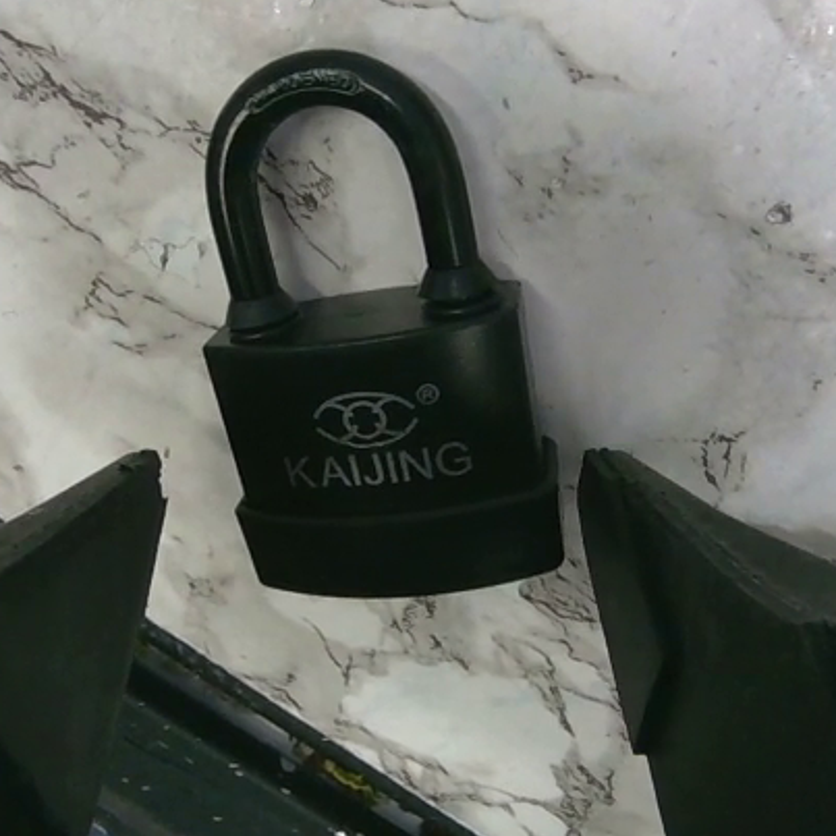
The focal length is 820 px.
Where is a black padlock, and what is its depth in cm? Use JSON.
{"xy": [397, 467], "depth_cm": 13.1}
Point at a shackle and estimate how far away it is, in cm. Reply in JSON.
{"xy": [347, 79], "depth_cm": 11.8}
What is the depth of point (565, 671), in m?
0.18
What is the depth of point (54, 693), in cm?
10.1
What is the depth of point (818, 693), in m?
0.07
